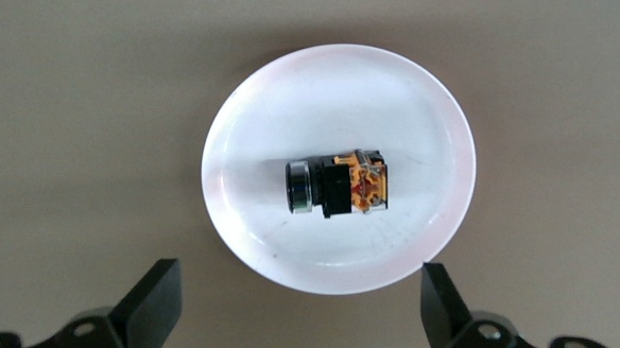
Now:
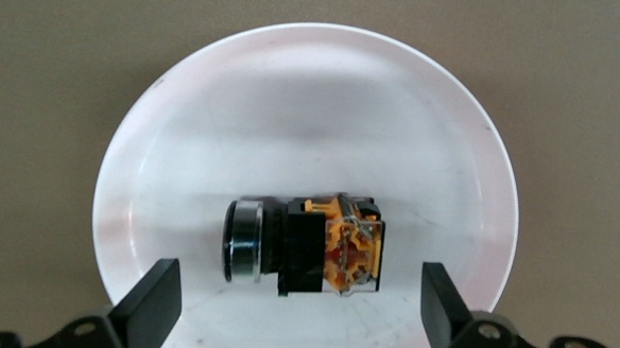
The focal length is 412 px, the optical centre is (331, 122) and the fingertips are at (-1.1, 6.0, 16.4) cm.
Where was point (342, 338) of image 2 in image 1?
[368, 245]
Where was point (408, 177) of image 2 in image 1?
[400, 133]
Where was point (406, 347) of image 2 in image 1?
[412, 247]
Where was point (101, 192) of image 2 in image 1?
[205, 166]
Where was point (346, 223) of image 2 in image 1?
[362, 168]
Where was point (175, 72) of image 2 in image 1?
[242, 86]
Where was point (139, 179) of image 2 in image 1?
[224, 155]
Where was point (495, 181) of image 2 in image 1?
[459, 131]
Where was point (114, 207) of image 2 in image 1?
[212, 174]
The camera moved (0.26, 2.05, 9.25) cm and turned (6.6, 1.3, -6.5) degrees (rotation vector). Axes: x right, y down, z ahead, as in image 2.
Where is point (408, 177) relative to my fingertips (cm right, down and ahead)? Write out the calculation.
Match in image 1: (400, 133)
Lens distortion: small
With the camera's turn undone = (400, 133) rotated by (-6.6, -1.3, 6.5) degrees = (387, 188)
Shift in x = 387 - 408 = -21 px
Pixels from centre = 387 - 331 = 56 px
Depth = (focal length * move right - pixels from centre * move ahead) / shift = (412 * 0.26 - 56 * 9.25) / (-21) = (107.12 - 518) / (-21) = -410.88 / (-21) = 19.6 cm
Right of the camera = (x - centre x) * depth / focal length = (408 - 331) * 19.6 / 412 = 3.7 cm
Down from the camera = (y - centre y) * depth / focal length = (177 - 122) * 19.6 / 412 = 2.6 cm
Offset = (right, down, depth) - fingertips = (3.7, 2.6, 19.6) - (-1.1, 6.0, 16.4) = (4.8, -3.4, 3.2) cm
Would the fingertips close on that exact spot? no
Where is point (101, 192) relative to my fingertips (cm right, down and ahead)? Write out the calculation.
Match in image 1: (205, 166)
Lens distortion: small
With the camera's turn undone = (205, 166) rotated by (-6.6, -1.3, 6.5) degrees = (185, 200)
Shift in x = 185 - 101 = 84 px
Pixels from centre = 185 - 331 = -146 px
Depth = (focal length * move right - pixels from centre * move ahead) / shift = (412 * 0.26 - (-146) * 9.25) / 84 = (107.12 - (-1350.5)) / 84 = 1457.62 / 84 = 17.4 cm
Right of the camera = (x - centre x) * depth / focal length = (101 - 331) * 17.4 / 412 = -9.7 cm
Down from the camera = (y - centre y) * depth / focal length = (192 - 122) * 17.4 / 412 = 3.0 cm
Offset = (right, down, depth) - fingertips = (-9.7, 3.0, 17.4) - (-1.1, 6.0, 16.4) = (-8.6, -3.0, 1.0) cm
Would the fingertips close on that exact spot? no
